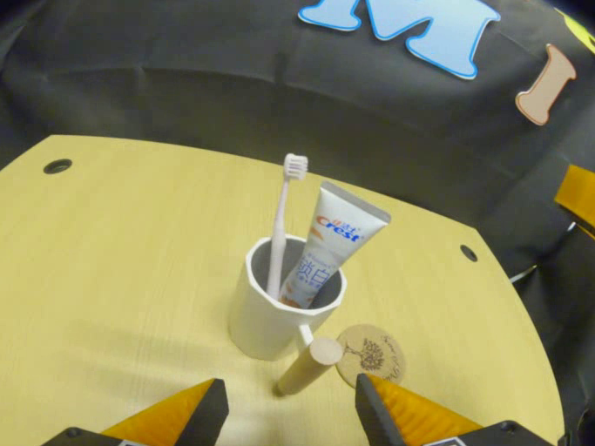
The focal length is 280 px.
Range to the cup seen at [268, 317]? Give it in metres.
Approximately 0.190 metres

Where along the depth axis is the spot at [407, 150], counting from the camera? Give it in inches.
Approximately 23.3 inches

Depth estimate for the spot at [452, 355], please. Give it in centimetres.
Approximately 31.8 centimetres

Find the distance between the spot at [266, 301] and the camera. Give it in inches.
Approximately 7.2 inches

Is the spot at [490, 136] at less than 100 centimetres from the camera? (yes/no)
Yes

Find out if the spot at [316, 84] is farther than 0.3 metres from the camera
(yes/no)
Yes

